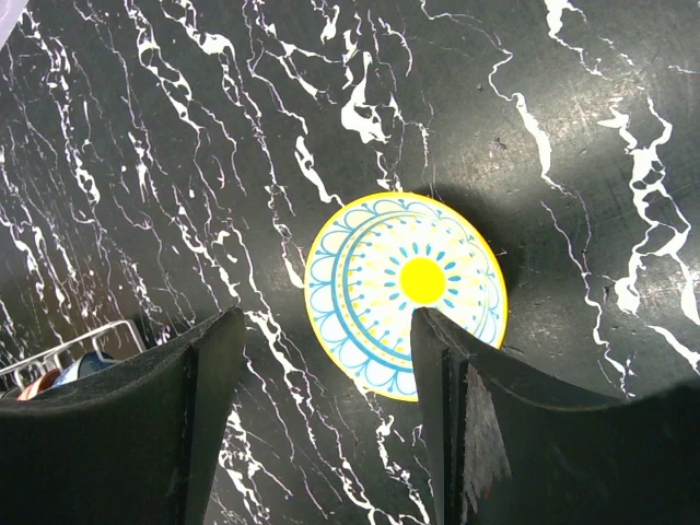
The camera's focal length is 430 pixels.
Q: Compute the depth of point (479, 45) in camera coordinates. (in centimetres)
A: 24.5
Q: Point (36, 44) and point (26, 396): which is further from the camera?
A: point (36, 44)
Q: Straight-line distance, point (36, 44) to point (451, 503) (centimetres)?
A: 54.7
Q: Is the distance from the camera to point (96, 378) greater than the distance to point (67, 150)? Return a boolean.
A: false
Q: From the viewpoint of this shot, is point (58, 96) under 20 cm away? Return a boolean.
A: false
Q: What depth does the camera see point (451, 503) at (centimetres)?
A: 10.4
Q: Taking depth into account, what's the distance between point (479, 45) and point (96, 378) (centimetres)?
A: 25.2
